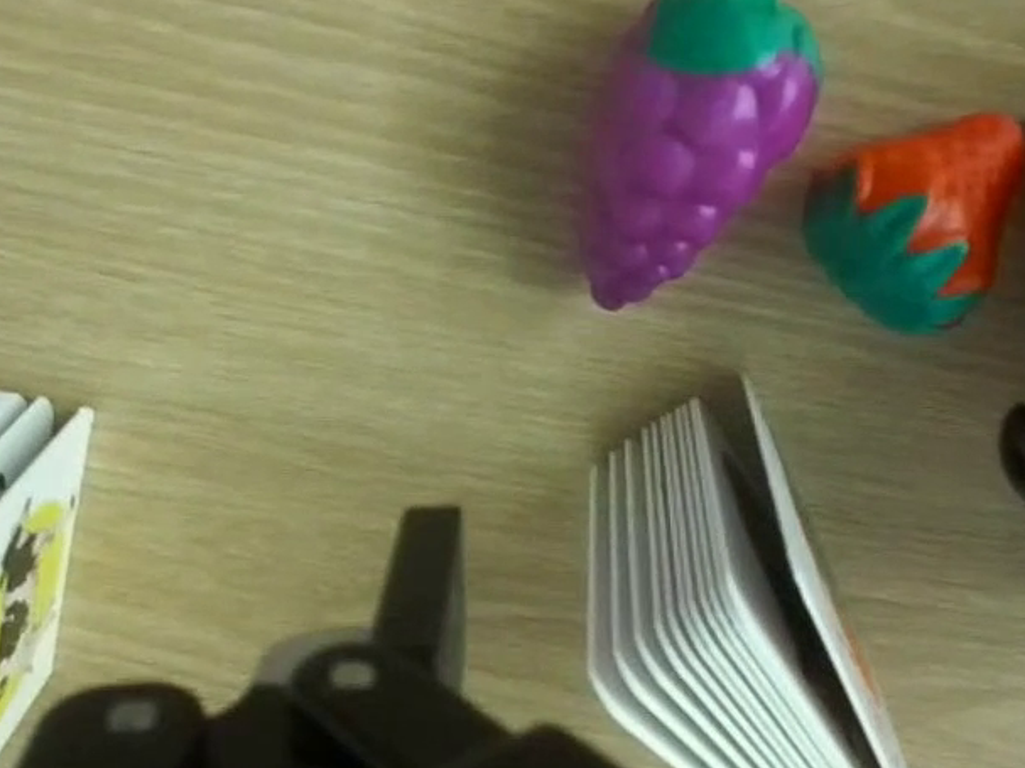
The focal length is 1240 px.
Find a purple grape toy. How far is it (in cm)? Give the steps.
Position in the image: (706, 100)
Edge pixels: (615, 56), (761, 182)
Size in pixels = sqrt((761 - 615)^2 + (182 - 56)^2) = 193 px
Physical size: about 3.9 cm
Distance = focal length * physical size / size in pixels = 1240 * 3.9 / 193 = 25.1 cm
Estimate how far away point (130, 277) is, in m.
0.303
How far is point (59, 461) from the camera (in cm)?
30.1
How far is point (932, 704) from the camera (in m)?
0.350
